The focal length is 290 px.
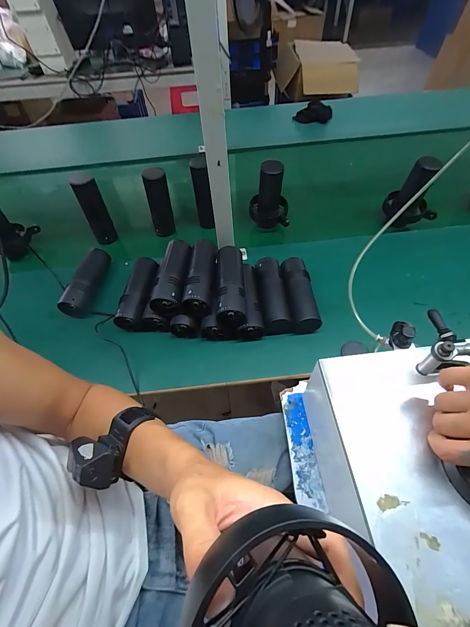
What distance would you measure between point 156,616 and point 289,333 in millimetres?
444

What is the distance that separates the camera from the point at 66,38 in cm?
144.9

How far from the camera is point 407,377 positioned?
0.381 m

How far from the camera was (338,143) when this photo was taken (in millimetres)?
1069

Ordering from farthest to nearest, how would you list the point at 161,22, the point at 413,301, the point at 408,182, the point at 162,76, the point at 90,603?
1. the point at 162,76
2. the point at 161,22
3. the point at 408,182
4. the point at 413,301
5. the point at 90,603

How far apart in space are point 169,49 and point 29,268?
143.4 centimetres

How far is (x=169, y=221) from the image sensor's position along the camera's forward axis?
747 mm

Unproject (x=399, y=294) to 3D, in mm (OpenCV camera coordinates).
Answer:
(359, -41, 635)

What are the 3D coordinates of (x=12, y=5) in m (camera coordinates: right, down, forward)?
(-1.016, -1.409, 1.330)

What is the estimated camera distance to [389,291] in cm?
63.9

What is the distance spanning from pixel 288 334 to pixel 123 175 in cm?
93.2

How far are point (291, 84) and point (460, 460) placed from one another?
271.7cm

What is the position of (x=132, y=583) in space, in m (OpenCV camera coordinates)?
(-0.108, 0.284, 0.306)

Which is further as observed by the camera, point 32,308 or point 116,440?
point 32,308

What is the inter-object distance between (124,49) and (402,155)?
1.515 metres

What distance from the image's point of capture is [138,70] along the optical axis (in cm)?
160.8

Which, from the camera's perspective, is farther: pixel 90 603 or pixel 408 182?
pixel 408 182

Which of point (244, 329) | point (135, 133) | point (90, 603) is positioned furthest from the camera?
point (135, 133)

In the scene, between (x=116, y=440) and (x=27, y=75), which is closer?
(x=116, y=440)

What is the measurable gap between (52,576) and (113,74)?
220.3cm

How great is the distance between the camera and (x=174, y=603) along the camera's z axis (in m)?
0.360

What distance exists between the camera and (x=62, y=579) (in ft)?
0.891

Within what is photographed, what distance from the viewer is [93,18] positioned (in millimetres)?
1503
